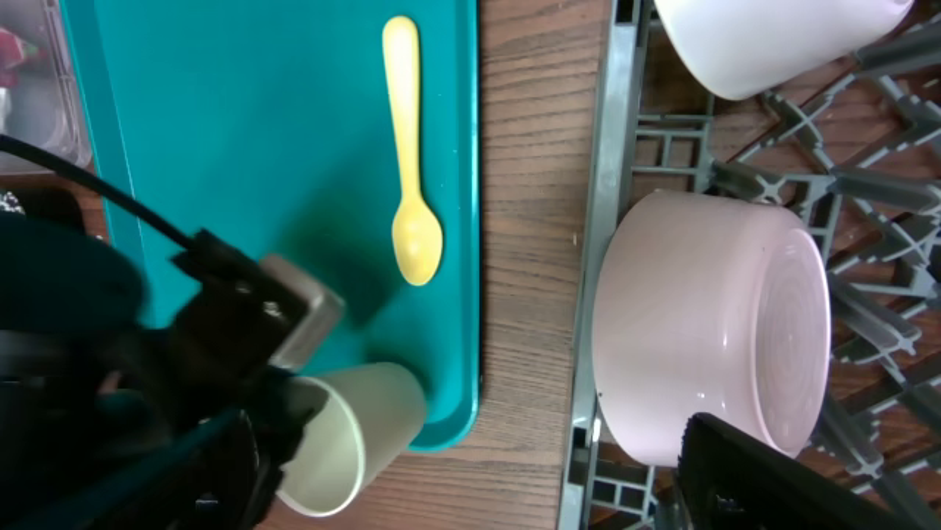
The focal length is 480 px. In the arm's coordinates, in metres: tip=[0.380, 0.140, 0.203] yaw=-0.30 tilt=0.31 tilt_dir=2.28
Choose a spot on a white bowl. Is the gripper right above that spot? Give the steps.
White bowl: at (710, 331)
Spot straight below the gripper: (559, 234)
Error right in the image ≈ 0.059 m
Error up in the image ≈ -0.001 m
Image right, in the arm's axes = (cos(yaw), sin(yaw)) = (cos(-0.30), sin(-0.30)) = (0.955, -0.296)
Image up, in the arm's axes = (-sin(yaw), cos(yaw)) = (0.296, 0.955)
Move = error right × image right + error up × image up = 0.059 × (0.955, -0.296) + (-0.001) × (0.296, 0.955) = (0.056, -0.018) m
Target = tip + move = (0.380, 0.140) + (0.056, -0.018) = (0.436, 0.122) m
Length of the move = √(0.056² + (-0.018)²) = 0.059 m
Lined up (within 0.02 m)? 0.059 ≥ 0.02, so no
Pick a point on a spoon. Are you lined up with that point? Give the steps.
Spoon: at (416, 227)
Spot straight below the gripper: (559, 234)
Error right in the image ≈ -0.088 m
Error up in the image ≈ 0.002 m
Image right, in the arm's axes = (cos(yaw), sin(yaw)) = (cos(-0.30), sin(-0.30)) = (0.955, -0.296)
Image up, in the arm's axes = (-sin(yaw), cos(yaw)) = (0.296, 0.955)
Move = error right × image right + error up × image up = -0.088 × (0.955, -0.296) + 0.002 × (0.296, 0.955) = (-0.083, 0.028) m
Target = tip + move = (0.380, 0.140) + (-0.083, 0.028) = (0.297, 0.168) m
Length of the move = √((-0.083)² + 0.028²) = 0.088 m
Lined up (within 0.02 m)? 0.088 ≥ 0.02, so no
